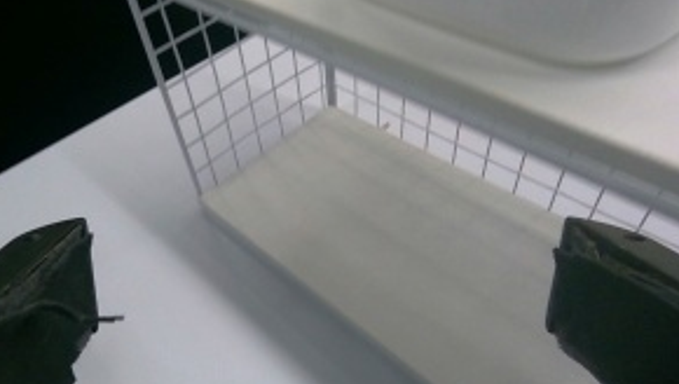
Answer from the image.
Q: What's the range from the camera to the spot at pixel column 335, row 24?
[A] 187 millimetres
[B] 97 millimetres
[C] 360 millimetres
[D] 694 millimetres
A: [A] 187 millimetres
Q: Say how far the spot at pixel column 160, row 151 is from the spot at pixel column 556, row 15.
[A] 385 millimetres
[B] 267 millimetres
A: [A] 385 millimetres
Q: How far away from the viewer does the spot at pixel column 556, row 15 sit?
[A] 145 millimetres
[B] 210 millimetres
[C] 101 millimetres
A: [A] 145 millimetres
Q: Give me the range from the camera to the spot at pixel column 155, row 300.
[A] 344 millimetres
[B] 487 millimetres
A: [A] 344 millimetres
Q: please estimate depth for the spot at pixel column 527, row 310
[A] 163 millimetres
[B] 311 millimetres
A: [B] 311 millimetres
